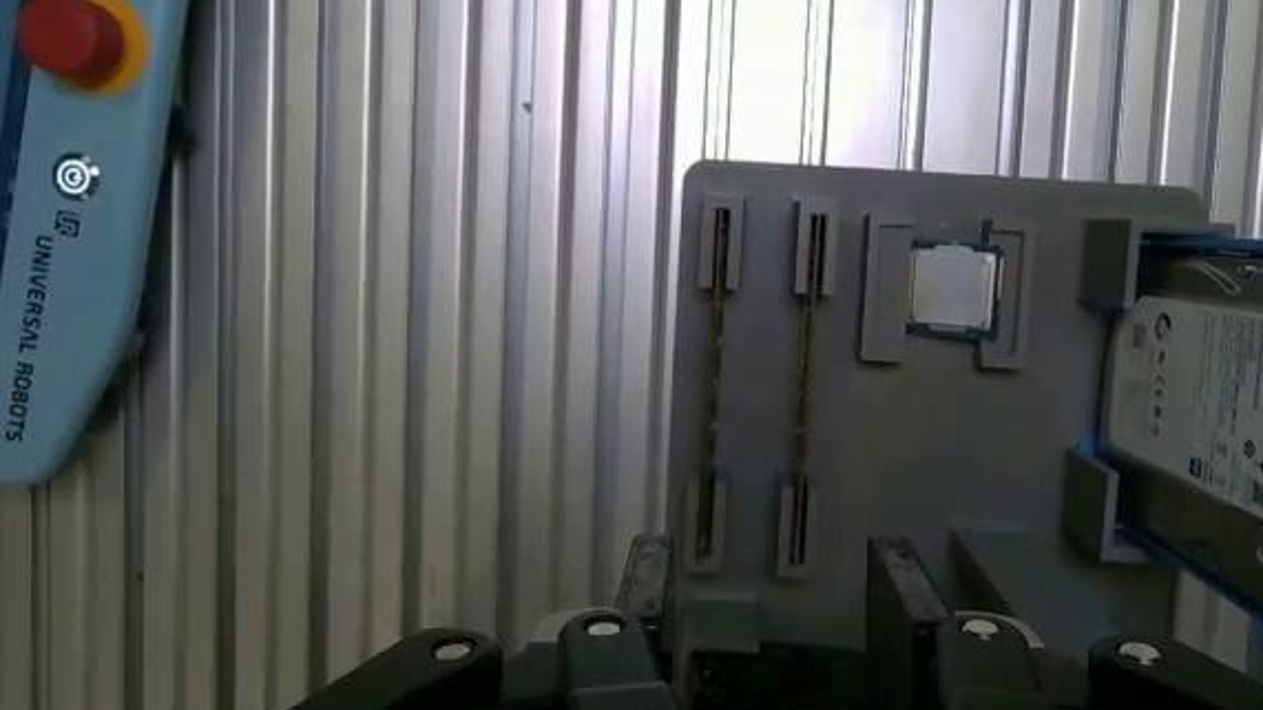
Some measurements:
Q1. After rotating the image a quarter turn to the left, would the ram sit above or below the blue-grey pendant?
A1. above

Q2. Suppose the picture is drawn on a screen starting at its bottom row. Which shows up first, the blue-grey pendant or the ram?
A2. the ram

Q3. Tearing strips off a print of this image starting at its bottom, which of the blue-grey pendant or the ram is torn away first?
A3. the ram

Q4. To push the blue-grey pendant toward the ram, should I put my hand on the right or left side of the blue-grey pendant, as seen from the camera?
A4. left

